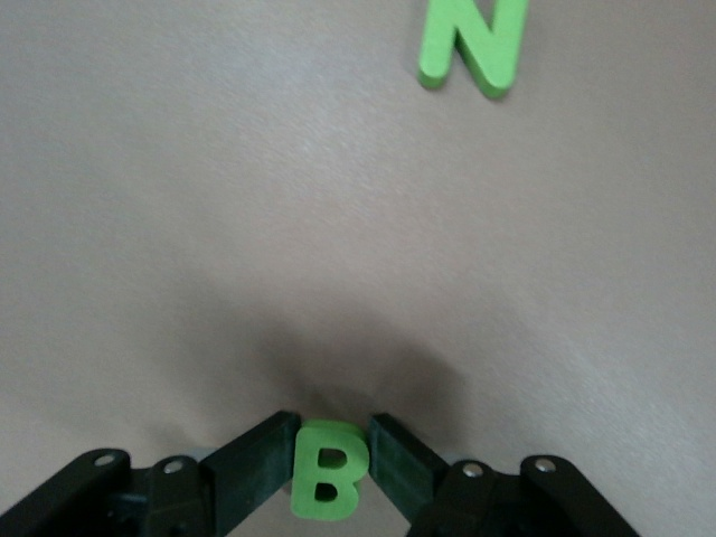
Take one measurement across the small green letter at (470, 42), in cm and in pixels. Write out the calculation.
Physical size ≈ 2.9 cm
Endpoints: (424, 35), (518, 50)
Size in pixels = √((518 - 424)² + (50 - 35)²) = 95 px
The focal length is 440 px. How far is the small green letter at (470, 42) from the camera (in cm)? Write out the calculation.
Depth = focal length · physical size / size in pixels = 440 · 2.9 / 95 = 13.4 cm
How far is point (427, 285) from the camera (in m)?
0.144
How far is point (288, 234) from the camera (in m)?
0.144
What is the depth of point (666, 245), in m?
0.143
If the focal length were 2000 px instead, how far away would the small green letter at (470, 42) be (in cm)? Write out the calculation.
Depth = focal length · physical size / size in pixels = 2000 · 2.9 / 95 = 61.1 cm
